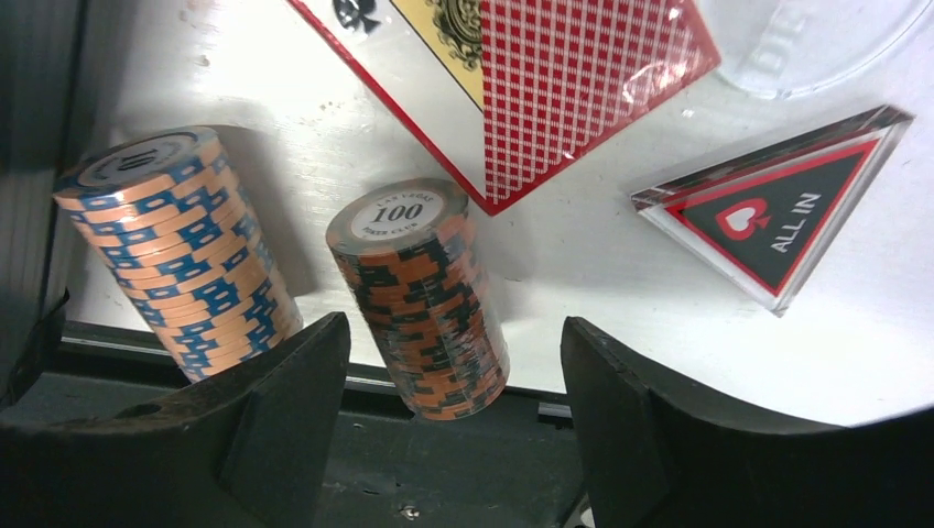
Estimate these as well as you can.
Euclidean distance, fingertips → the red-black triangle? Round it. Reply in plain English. Roughly 4 inches.
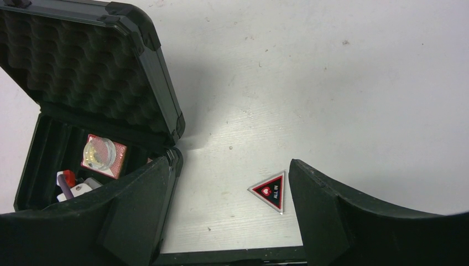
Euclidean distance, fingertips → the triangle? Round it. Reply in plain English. Roughly 11 inches.
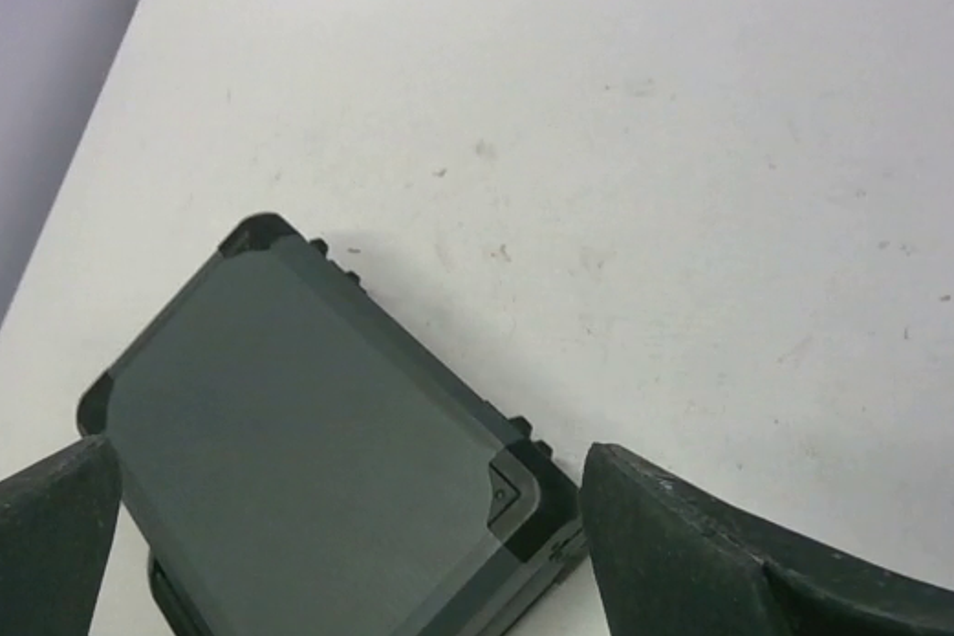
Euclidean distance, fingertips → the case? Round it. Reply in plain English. Roughly 12 inches.
